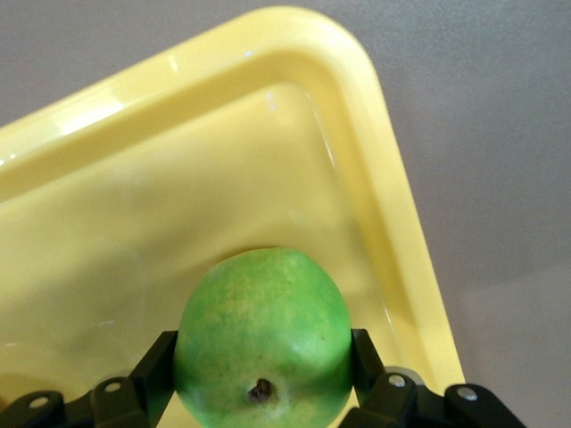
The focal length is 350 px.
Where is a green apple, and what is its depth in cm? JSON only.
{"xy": [262, 351], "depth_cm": 12.2}
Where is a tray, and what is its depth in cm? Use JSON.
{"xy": [246, 138], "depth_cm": 15.7}
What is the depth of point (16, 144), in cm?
13.4
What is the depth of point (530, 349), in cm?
20.1
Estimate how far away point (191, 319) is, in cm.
13.6
